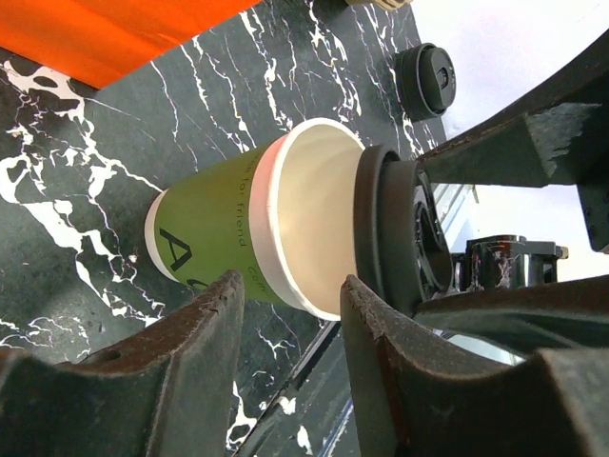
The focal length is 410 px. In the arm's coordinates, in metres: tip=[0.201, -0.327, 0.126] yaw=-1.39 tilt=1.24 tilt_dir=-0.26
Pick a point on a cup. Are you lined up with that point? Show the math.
Cup: pixel (255, 216)
Where the gripper would land if lowered vertically: (279, 281)
Offset right in the picture ≈ -0.008 m
Offset up in the picture ≈ 0.024 m
Picture right, in the arm's axes = (cos(yaw), sin(yaw)) = (cos(-1.39), sin(-1.39)) = (0.180, -0.984)
Picture up, in the arm's axes = (-sin(yaw), cos(yaw)) = (0.984, 0.180)
Move = offset right × picture right + offset up × picture up = -0.008 × (0.180, -0.984) + 0.024 × (0.984, 0.180) = (0.022, 0.012) m
Target = tip + move = (0.201, -0.327) + (0.022, 0.012) = (0.223, -0.315) m
Length of the move = √(0.022² + 0.012²) = 0.025 m
Lined up (within 0.02 m)? 0.025 ≥ 0.02, so no
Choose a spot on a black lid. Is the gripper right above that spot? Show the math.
Black lid: pixel (401, 245)
Where the gripper would land if lowered vertically: (279, 281)
Offset right in the picture ≈ 0.030 m
Offset up in the picture ≈ 0.014 m
Picture right, in the arm's axes = (cos(yaw), sin(yaw)) = (cos(-1.39), sin(-1.39)) = (0.180, -0.984)
Picture up, in the arm's axes = (-sin(yaw), cos(yaw)) = (0.984, 0.180)
Move = offset right × picture right + offset up × picture up = 0.030 × (0.180, -0.984) + 0.014 × (0.984, 0.180) = (0.019, -0.027) m
Target = tip + move = (0.201, -0.327) + (0.019, -0.027) = (0.220, -0.354) m
Length of the move = √(0.019² + (-0.027)²) = 0.033 m
Lined up (within 0.02 m)? 0.033 ≥ 0.02, so no
